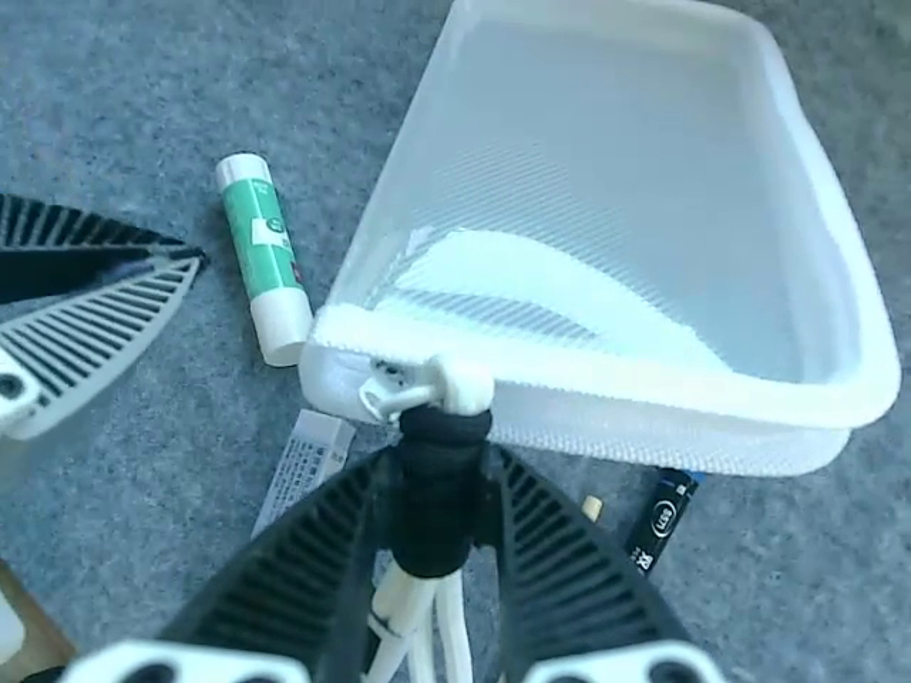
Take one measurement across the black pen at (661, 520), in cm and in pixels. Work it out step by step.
True size ~ 1.1 cm
Opposite edges: (642, 511), (675, 527)
Size in the image = sqrt((675 - 642)**2 + (527 - 511)**2) = 37 px
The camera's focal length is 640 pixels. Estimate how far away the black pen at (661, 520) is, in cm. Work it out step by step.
Depth = focal length * true size / size in the image = 640 * 1.1 / 37 = 19.0 cm
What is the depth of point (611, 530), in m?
0.21
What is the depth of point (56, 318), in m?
0.14
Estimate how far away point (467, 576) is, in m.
0.21
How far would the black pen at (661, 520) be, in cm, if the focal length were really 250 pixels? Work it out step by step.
Depth = focal length * true size / size in the image = 250 * 1.1 / 37 = 7.4 cm
